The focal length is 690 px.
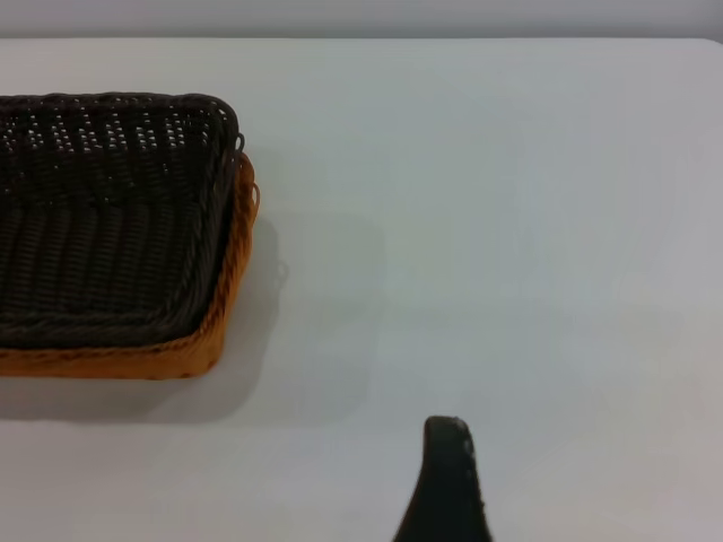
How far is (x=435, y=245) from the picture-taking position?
58.4 centimetres

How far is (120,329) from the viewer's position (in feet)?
1.431

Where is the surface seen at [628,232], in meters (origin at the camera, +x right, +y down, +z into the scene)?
(0.229, -0.038, 0.581)

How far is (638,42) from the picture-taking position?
2.338 ft

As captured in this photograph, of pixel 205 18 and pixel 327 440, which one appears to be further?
pixel 205 18

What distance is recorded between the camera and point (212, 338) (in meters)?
0.475

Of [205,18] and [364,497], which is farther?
[205,18]

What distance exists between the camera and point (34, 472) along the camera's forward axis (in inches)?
19.37

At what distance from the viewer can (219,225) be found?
48.3cm

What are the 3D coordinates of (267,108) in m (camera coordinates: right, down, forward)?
(-0.088, -0.167, 0.686)

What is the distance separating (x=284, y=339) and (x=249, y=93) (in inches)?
11.36

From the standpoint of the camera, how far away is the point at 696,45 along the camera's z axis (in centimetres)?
70.5

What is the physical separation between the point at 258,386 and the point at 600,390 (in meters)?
0.253

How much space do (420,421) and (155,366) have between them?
0.635 feet

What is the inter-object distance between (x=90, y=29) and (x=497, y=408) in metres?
0.611

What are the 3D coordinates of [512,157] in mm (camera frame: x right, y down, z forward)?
(144, -110, 634)

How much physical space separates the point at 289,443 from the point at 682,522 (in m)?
0.267

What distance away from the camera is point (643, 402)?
0.498 meters

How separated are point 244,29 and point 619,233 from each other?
45.6cm

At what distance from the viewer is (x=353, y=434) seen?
0.495 meters

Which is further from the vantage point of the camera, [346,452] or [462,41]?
[462,41]
